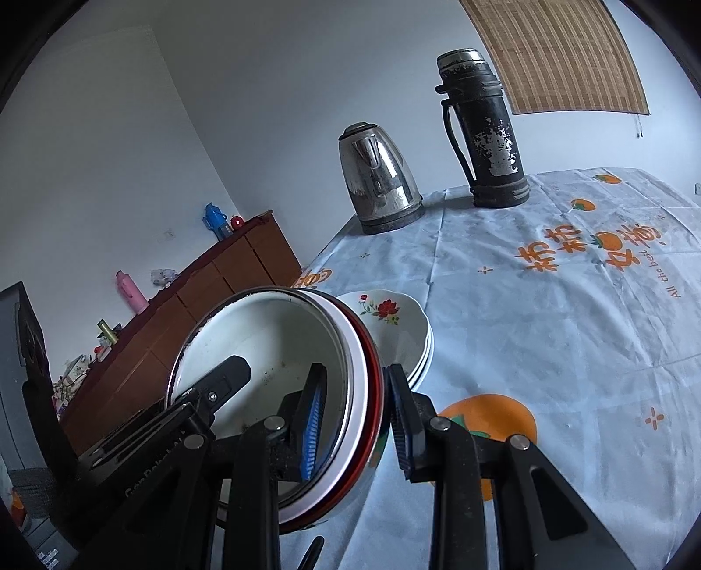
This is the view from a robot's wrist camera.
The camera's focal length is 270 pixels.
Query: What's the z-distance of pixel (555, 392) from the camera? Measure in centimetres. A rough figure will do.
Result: 16 centimetres
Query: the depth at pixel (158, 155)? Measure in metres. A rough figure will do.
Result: 1.70 metres
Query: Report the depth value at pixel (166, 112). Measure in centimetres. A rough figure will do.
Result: 166 centimetres
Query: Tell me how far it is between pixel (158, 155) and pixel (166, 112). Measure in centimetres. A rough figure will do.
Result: 53 centimetres
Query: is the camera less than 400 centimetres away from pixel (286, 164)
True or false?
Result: true
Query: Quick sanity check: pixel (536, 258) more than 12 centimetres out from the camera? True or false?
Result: true
